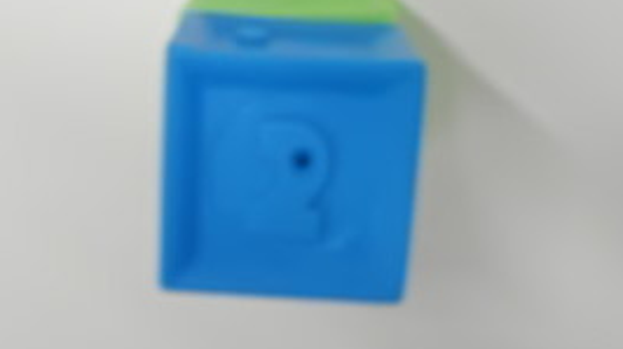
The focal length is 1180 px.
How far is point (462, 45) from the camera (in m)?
0.34
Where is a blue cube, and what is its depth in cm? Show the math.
Pixel: (296, 85)
Edges: (167, 138), (417, 146)
Apparent span = √((417 - 167)² + (146 - 138)²) = 250 px
Real span ≈ 5.1 cm
Distance = focal length · real span / apparent span = 1180 · 5.1 / 250 = 24.1 cm
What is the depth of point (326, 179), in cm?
24.4
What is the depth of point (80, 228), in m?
0.36
